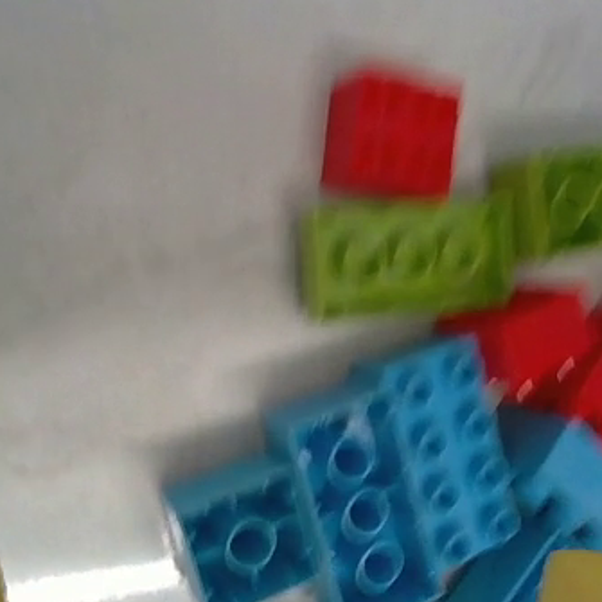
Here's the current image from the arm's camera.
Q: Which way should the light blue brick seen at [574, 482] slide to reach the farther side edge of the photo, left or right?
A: left
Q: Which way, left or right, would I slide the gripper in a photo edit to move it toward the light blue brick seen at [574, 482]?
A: right
